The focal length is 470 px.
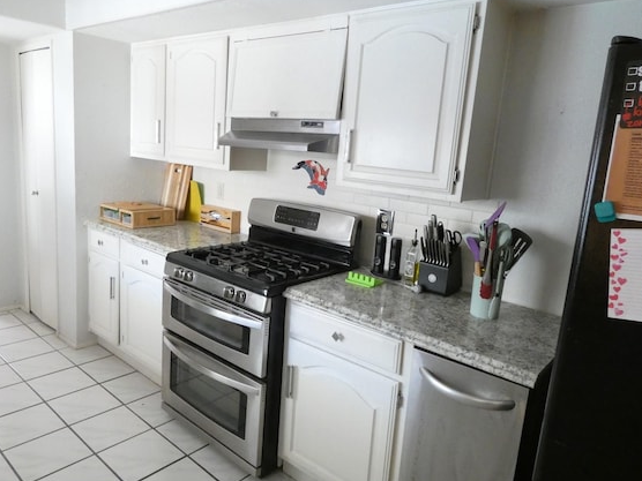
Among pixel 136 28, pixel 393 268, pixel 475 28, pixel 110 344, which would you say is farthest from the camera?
pixel 110 344

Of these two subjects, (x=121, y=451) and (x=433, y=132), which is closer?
(x=433, y=132)

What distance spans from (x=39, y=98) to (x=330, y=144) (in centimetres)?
234

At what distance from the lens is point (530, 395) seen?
4.53 ft

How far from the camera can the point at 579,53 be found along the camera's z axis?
1.80m

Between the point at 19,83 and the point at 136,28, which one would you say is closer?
the point at 136,28

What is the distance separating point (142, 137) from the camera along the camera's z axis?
3.14 m

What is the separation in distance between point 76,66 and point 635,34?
2.97m

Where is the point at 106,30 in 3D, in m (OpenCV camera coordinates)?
(-1.31, -1.29, 2.79)

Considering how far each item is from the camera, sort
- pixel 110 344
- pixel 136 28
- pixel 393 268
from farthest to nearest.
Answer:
pixel 110 344, pixel 136 28, pixel 393 268

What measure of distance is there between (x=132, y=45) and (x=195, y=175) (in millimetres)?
970

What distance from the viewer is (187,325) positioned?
2.29 m

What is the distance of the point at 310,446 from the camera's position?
1.98 meters

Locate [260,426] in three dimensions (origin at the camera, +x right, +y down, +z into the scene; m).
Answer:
(-0.26, 0.80, 2.01)

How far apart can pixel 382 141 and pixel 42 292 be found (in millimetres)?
2999

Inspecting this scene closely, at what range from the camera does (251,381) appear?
2005 millimetres

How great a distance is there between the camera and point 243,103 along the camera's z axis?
246cm

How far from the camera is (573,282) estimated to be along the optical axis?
1.18 meters

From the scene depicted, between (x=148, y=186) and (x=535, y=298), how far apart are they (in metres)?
2.71

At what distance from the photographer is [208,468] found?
7.11 ft

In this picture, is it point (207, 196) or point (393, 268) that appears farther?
point (207, 196)

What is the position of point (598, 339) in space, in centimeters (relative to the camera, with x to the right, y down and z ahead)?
(67, 24, 115)

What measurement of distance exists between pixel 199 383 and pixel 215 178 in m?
1.42
